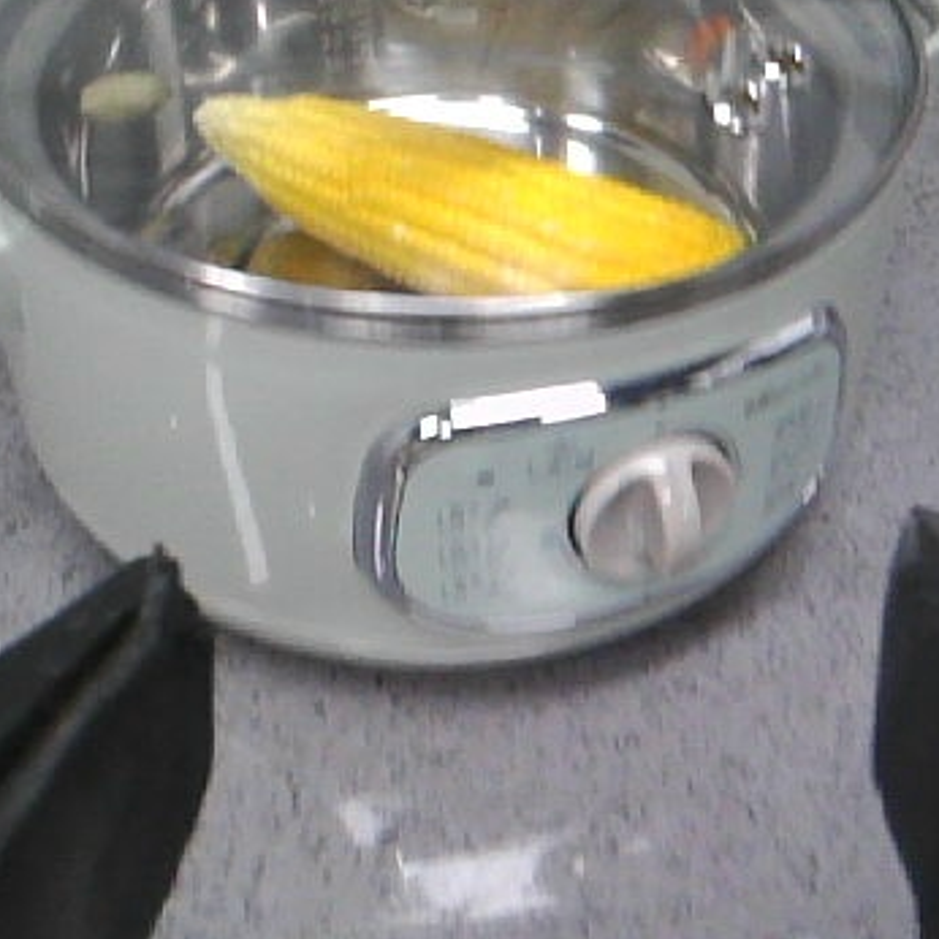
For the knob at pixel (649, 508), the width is 3.8 cm.
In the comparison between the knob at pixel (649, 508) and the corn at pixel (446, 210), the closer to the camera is the knob.
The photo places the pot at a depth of 27.2 cm.
